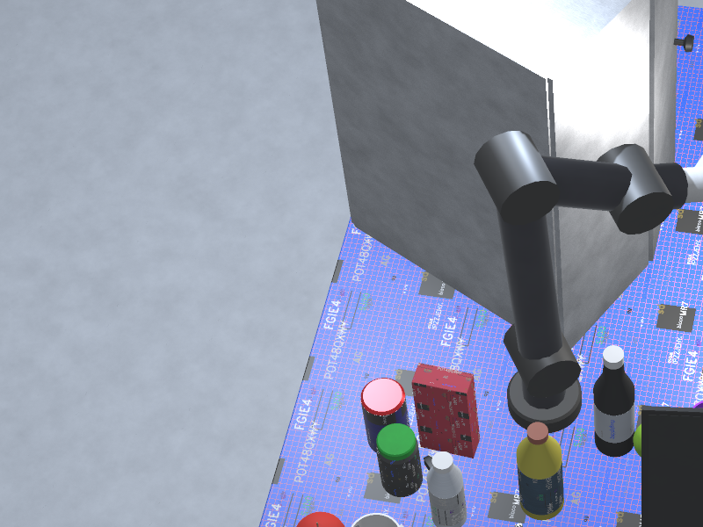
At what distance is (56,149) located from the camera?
16.411 ft

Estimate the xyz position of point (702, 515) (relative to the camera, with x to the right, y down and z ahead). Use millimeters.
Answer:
(489, 350, 3346)

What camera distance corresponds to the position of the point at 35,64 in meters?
5.15

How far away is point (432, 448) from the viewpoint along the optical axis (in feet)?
11.86

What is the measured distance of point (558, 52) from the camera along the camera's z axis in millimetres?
3197

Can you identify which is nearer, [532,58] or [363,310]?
[532,58]

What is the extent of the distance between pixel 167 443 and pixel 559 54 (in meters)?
1.61

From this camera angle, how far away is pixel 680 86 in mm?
3986

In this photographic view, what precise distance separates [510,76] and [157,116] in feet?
6.25

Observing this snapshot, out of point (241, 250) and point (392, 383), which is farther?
point (241, 250)

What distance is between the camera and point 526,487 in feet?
11.38

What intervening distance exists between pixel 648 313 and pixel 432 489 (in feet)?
1.66

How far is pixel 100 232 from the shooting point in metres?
4.86

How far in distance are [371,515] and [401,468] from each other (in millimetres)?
84

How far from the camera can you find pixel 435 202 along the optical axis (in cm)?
363.0

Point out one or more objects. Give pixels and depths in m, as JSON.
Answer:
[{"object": "jar", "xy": [399, 460], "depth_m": 3.491}, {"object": "bottle", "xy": [539, 473], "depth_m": 3.422}]

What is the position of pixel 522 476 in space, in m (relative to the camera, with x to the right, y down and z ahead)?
(0.245, 0.306, 3.452)
